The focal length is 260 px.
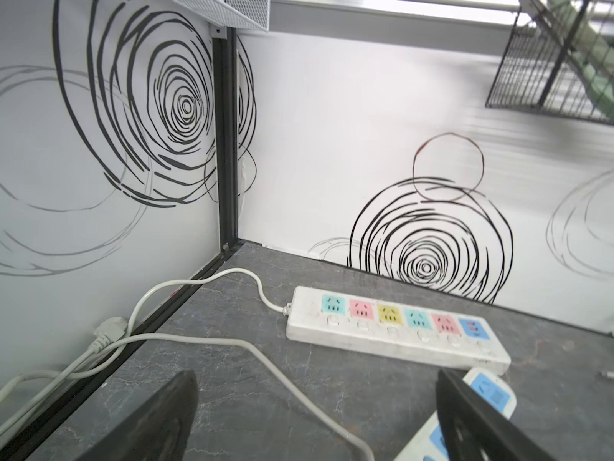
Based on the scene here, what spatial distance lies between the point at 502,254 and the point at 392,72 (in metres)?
0.379

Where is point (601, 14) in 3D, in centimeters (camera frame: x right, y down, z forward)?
(36.5, -25.0, 30.8)

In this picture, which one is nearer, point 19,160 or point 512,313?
point 19,160

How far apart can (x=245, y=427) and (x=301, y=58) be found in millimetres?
517

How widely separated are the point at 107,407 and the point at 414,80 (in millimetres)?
573

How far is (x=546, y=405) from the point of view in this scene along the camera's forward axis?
0.310 m

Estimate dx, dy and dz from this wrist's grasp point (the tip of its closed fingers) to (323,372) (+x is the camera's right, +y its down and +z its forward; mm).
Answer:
(19, 114, 224)

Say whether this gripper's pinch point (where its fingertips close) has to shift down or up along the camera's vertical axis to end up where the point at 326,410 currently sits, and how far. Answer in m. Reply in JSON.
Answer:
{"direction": "down", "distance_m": 0.131}

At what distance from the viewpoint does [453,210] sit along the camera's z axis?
48.4cm

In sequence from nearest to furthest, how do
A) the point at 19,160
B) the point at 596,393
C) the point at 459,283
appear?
1. the point at 19,160
2. the point at 596,393
3. the point at 459,283

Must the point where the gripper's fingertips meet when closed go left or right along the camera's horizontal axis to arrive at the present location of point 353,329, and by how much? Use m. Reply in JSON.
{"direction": "right", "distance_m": 0.061}

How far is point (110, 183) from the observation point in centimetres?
32.3

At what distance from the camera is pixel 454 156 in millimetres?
453

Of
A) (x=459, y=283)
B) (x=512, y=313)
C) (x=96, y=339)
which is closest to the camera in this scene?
(x=96, y=339)

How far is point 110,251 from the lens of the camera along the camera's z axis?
34.0cm

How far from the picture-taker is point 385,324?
0.362 m

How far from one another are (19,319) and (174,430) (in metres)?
0.299

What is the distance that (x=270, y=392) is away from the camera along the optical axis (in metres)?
0.288

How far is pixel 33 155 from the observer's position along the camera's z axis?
247 millimetres

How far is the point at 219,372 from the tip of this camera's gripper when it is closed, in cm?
25.5

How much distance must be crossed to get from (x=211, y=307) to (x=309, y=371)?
0.563 ft

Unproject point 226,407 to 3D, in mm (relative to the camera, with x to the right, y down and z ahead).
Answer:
(-83, 172, 269)

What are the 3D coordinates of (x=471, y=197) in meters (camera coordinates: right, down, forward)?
(0.309, -0.057, 0.468)

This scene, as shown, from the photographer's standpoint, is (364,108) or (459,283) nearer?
(364,108)

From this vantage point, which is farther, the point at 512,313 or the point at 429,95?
the point at 512,313

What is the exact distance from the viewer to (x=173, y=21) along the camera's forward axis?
364 mm

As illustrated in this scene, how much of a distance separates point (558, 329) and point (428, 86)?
0.459 metres
